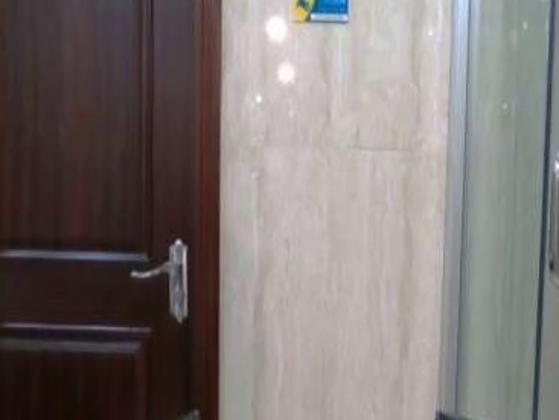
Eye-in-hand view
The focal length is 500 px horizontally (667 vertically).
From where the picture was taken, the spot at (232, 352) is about 110.0 cm away.
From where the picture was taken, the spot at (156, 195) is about 120.0 cm away.
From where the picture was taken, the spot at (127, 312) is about 120.5 cm away.
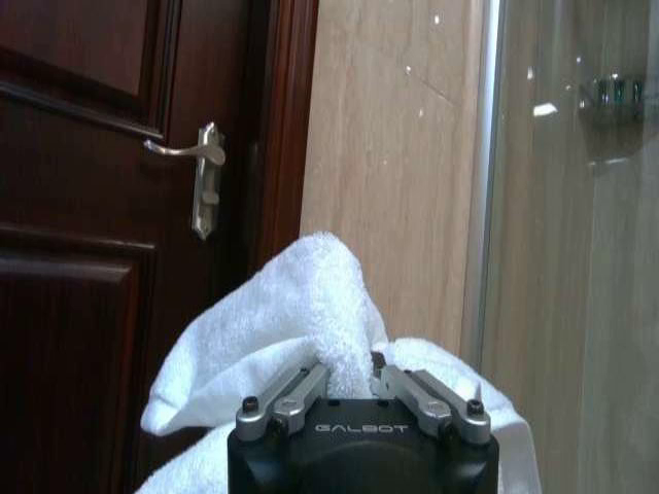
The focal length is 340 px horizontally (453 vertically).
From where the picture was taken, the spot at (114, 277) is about 50.7 cm away.
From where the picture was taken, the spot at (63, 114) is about 47.0 cm away.
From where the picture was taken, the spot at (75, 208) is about 47.9 cm away.
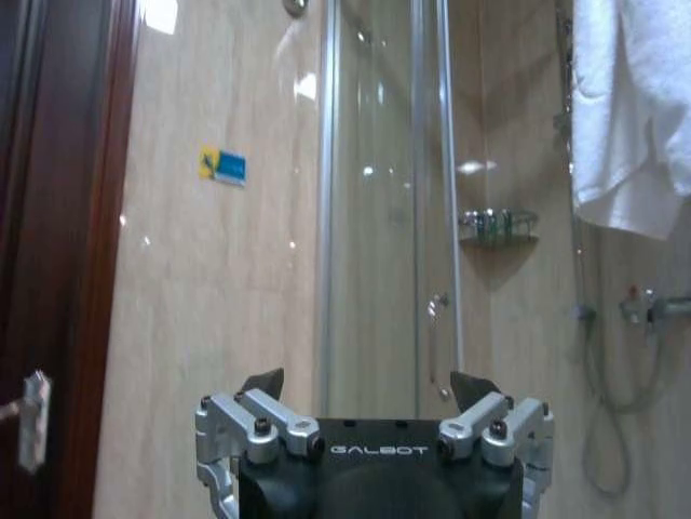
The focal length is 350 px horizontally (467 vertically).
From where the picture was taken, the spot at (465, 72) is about 158.1 cm away.
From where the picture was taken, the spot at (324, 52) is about 112.0 cm away.
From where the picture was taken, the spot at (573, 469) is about 116.9 cm away.
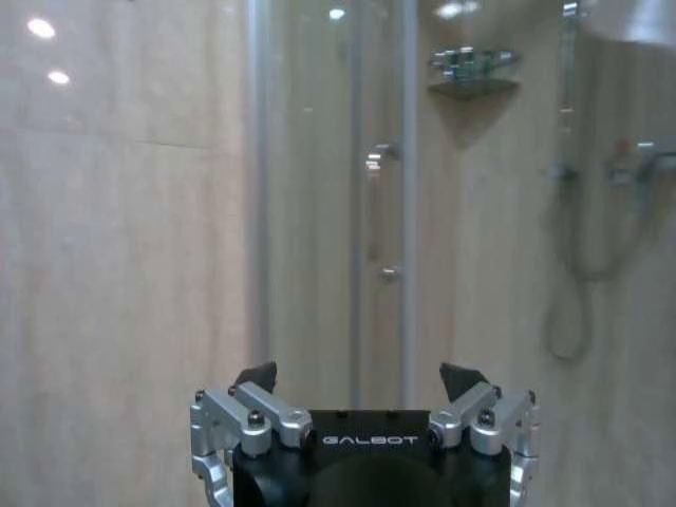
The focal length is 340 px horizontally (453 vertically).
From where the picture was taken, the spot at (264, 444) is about 13.1 cm away.
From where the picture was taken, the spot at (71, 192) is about 64.8 cm away.
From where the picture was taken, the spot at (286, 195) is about 83.4 cm away.
